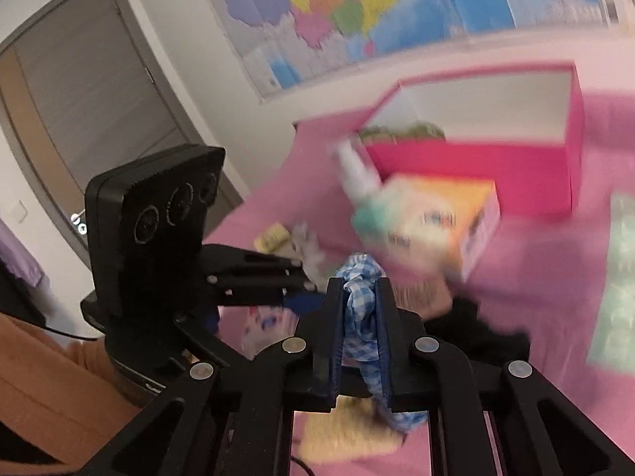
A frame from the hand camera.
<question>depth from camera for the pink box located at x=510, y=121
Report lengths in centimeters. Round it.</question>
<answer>about 39 cm</answer>
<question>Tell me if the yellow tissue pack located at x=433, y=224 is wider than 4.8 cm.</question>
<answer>yes</answer>
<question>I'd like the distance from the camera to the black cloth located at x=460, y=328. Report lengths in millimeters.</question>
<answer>about 185 mm</answer>
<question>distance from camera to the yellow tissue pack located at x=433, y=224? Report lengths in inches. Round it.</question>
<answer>about 10 in</answer>
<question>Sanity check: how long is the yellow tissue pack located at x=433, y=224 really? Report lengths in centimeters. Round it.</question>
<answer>about 14 cm</answer>
